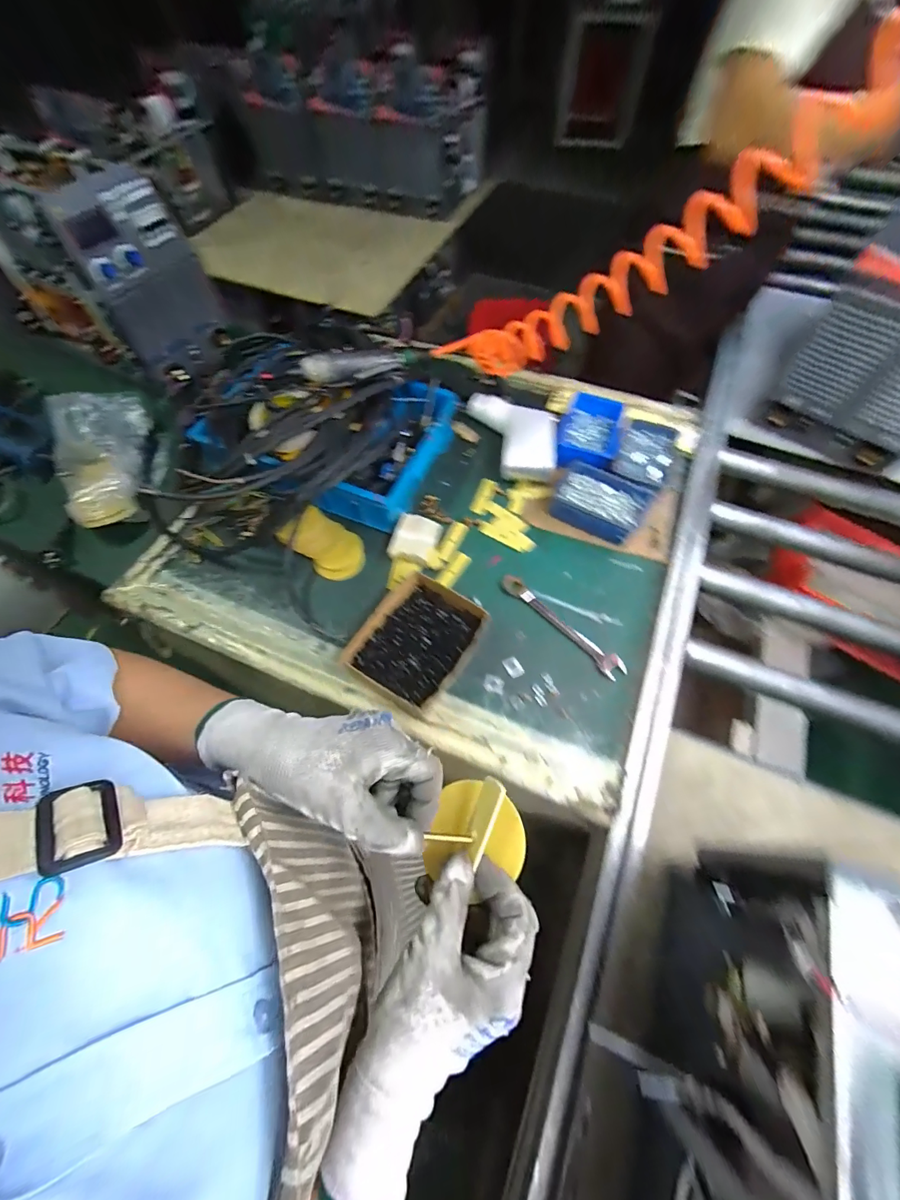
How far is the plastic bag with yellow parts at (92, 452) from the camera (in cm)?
70.9
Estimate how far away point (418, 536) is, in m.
0.663
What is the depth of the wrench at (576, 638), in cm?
62.0
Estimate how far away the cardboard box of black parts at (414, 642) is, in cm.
58.8
